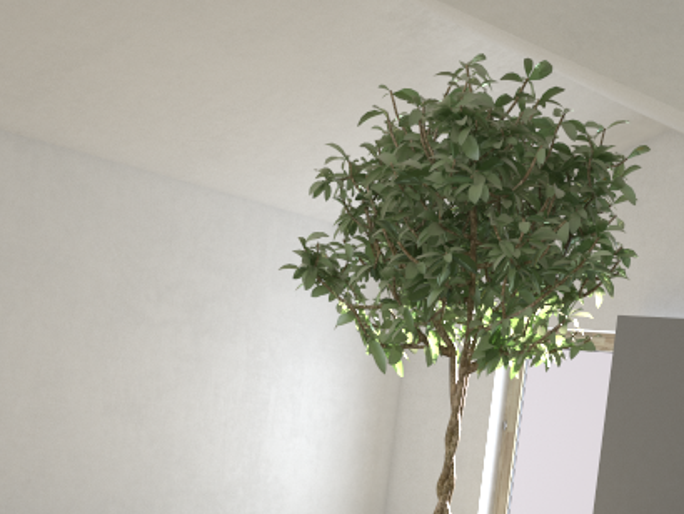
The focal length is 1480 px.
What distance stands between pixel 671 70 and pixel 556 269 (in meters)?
3.73

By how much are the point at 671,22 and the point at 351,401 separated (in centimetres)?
632

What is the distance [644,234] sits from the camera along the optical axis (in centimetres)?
1122

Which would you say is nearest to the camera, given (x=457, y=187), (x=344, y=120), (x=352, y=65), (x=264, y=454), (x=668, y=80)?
(x=457, y=187)

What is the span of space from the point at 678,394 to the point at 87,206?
429 centimetres

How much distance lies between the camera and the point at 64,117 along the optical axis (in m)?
9.67

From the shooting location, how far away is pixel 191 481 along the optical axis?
35.6ft

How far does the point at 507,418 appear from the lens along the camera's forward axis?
12.0 m

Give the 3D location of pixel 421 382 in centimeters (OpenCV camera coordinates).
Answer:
(66, 105, 1243)

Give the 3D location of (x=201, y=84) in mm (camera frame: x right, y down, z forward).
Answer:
(-864, -1048, 9529)

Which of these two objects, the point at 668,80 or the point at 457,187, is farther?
the point at 668,80

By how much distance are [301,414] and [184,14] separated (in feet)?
13.0

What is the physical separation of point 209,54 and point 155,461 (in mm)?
3046

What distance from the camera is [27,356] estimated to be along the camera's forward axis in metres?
9.81

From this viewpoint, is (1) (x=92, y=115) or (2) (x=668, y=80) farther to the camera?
(1) (x=92, y=115)

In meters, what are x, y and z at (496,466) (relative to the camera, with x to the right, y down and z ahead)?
(1.26, 1.70, 11.96)

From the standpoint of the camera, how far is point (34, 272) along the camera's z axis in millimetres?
9862

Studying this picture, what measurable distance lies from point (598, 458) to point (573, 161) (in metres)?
8.33

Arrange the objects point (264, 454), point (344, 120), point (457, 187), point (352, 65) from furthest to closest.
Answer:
point (264, 454) → point (344, 120) → point (352, 65) → point (457, 187)

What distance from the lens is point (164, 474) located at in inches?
420

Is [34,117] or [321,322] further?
[321,322]

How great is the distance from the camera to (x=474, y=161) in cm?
314

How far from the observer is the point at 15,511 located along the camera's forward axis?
31.9 feet
